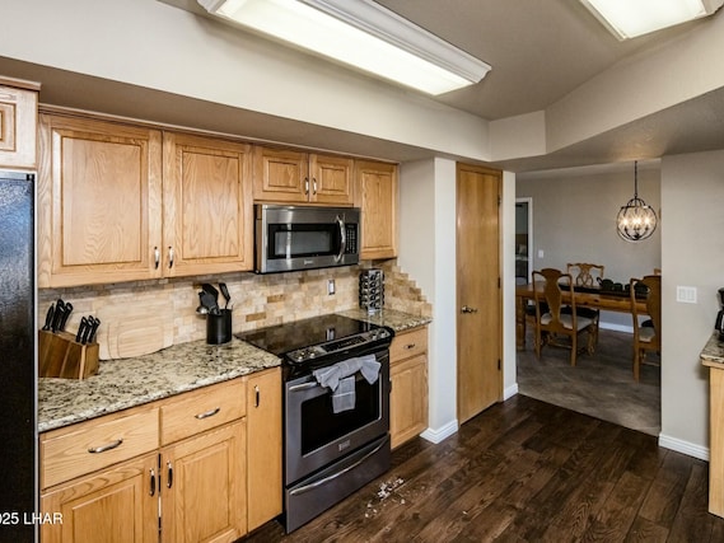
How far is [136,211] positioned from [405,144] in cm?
149

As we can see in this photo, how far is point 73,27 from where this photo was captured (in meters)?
1.39

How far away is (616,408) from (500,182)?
2.22 metres

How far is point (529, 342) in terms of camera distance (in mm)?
5687

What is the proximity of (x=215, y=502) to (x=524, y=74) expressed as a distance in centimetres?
265

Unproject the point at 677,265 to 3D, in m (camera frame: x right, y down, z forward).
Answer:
(2.19, -0.05, 2.79)

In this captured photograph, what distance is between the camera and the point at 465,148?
2.90m

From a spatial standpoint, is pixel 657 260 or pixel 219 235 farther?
pixel 657 260

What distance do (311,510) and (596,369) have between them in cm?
365

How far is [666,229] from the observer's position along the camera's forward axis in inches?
111

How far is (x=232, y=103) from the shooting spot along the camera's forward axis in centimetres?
173

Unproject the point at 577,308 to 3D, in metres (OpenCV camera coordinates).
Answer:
(2.68, 0.46, 5.04)

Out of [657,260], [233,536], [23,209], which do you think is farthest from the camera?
[657,260]

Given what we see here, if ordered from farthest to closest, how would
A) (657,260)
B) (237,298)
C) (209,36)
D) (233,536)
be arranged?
(657,260)
(237,298)
(233,536)
(209,36)

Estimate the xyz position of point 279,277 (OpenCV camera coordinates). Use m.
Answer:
(-0.57, 0.04, 2.88)

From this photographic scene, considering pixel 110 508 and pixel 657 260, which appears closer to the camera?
pixel 110 508

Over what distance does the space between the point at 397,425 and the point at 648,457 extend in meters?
1.73

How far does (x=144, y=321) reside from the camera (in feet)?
7.23

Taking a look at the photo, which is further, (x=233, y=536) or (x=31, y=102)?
(x=233, y=536)

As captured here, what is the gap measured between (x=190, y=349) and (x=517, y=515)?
2.02m

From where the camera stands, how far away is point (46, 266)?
180cm

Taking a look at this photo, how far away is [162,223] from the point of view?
2.09m

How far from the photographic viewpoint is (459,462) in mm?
2791
